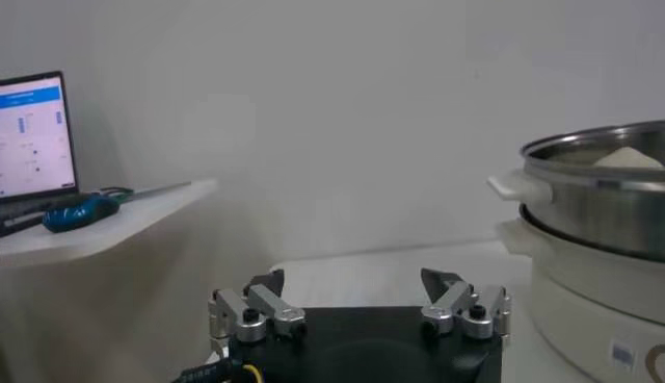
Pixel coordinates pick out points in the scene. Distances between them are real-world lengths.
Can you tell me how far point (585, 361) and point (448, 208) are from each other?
38.7 centimetres

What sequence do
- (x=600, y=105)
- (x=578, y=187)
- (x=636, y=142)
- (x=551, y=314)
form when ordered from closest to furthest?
1. (x=578, y=187)
2. (x=551, y=314)
3. (x=636, y=142)
4. (x=600, y=105)

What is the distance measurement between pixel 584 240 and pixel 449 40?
45.7cm

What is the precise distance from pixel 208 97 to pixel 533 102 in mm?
637

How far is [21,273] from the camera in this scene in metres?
0.87

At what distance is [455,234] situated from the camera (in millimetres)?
703

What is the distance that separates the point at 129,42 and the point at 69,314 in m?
0.70

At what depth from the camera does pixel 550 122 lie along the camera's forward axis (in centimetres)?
63.1

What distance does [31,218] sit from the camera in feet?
1.66

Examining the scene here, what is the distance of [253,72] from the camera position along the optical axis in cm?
68.3

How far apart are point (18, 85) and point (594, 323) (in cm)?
100.4

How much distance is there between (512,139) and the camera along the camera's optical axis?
64.8cm

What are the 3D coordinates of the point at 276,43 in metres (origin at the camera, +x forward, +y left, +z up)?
(0.665, 0.115, 0.295)

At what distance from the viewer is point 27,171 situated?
0.67m

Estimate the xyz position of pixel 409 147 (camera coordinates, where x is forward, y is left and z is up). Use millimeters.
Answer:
(677, -147, 94)

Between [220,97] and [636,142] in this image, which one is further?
[220,97]

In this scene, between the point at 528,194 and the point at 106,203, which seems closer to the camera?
the point at 528,194

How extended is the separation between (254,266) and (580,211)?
64.4 centimetres

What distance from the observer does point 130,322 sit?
2.819 feet

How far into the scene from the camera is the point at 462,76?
2.085 ft

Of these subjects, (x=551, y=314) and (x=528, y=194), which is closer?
(x=528, y=194)

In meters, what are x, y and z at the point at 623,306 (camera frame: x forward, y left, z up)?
(0.287, -0.245, -0.095)

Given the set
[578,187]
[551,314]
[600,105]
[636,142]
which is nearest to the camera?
[578,187]
